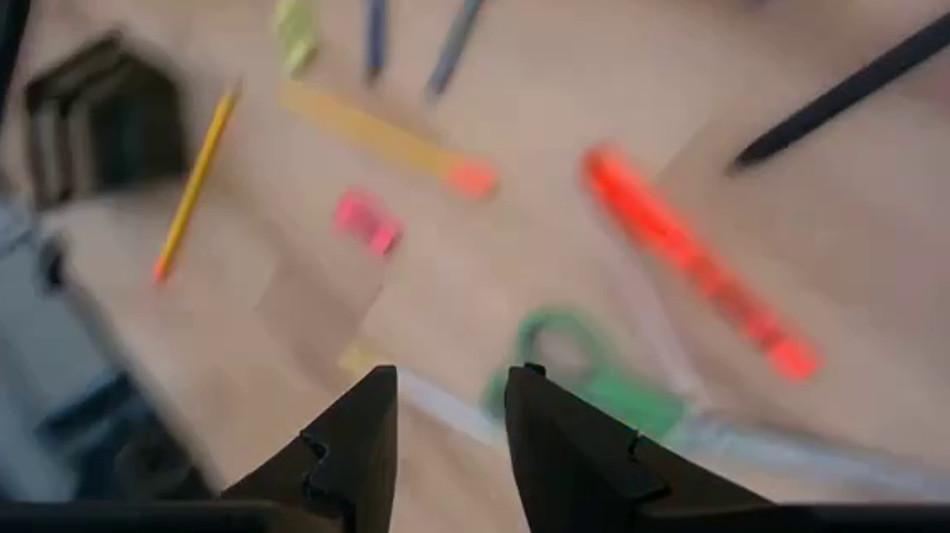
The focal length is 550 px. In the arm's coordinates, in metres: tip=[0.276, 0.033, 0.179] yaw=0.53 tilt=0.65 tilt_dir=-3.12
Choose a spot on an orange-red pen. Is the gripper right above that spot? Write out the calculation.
Orange-red pen: pixel (687, 255)
Spot straight below the gripper: (640, 314)
Error right in the picture ≈ 0.020 m
Error up in the picture ≈ 0.029 m
Picture right, in the arm's axes = (cos(yaw), sin(yaw)) = (cos(0.53), sin(0.53)) = (0.863, 0.506)
Picture up, in the arm's axes = (-sin(yaw), cos(yaw)) = (-0.506, 0.863)
Move = error right × picture right + error up × picture up = 0.020 × (0.863, 0.506) + 0.029 × (-0.506, 0.863) = (0.003, 0.035) m
Target = tip + move = (0.276, 0.033) + (0.003, 0.035) = (0.279, 0.068) m
Length of the move = √(0.003² + 0.035²) = 0.035 m
Lined up (within 0.02 m)? 0.035 ≥ 0.02, so no
